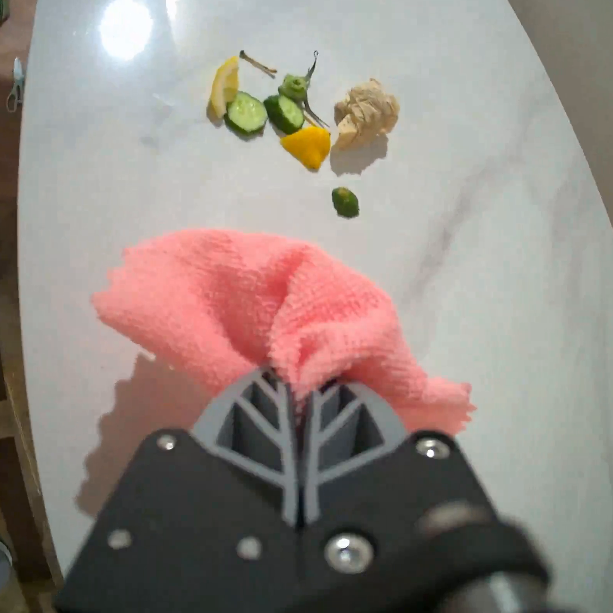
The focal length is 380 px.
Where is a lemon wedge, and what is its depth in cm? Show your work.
Pixel: (227, 76)
Edge pixels: (220, 118), (229, 58)
Apparent span = sqrt((229 - 220)**2 + (118 - 58)**2) = 61 px
Real span ~ 3.6 cm
Distance = focal length * real span / apparent span = 380 * 3.6 / 61 = 22.4 cm
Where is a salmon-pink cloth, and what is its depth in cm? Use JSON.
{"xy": [223, 303], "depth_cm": 11.8}
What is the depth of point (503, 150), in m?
0.430
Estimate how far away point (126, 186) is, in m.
0.176
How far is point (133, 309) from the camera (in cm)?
10.8
